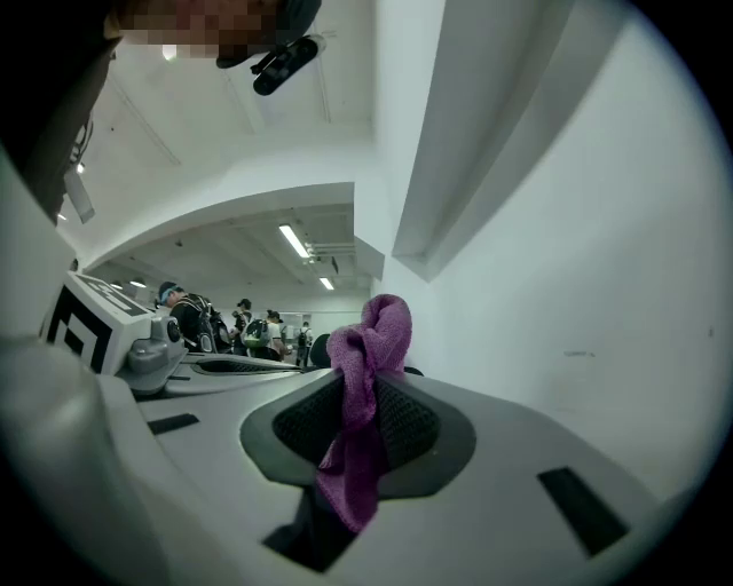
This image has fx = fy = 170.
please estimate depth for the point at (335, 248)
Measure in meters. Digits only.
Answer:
3.504
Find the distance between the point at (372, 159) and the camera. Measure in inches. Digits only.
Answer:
48.8
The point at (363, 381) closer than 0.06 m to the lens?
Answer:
No.
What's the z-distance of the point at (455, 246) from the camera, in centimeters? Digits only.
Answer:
51.8
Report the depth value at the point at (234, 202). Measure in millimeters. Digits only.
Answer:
1241
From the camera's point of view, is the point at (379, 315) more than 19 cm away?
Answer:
No.
